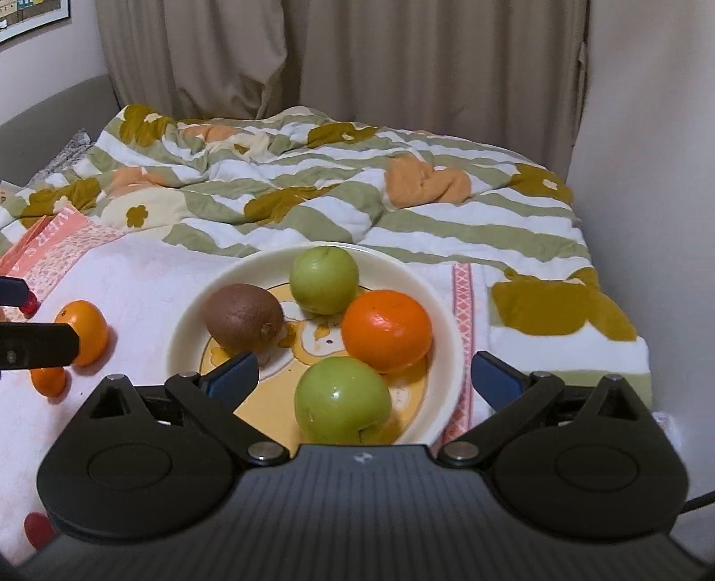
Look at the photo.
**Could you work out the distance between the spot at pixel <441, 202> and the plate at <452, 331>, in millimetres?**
592 millimetres or so.

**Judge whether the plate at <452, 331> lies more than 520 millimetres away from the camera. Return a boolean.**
false

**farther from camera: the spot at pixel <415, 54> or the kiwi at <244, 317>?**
That would be the spot at pixel <415, 54>.

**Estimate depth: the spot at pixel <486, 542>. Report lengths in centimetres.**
Somewhere near 3.4 centimetres.

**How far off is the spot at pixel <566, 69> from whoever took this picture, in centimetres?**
That's 84.8 centimetres.

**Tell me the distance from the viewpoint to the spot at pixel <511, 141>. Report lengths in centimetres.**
I'd estimate 118.8 centimetres.

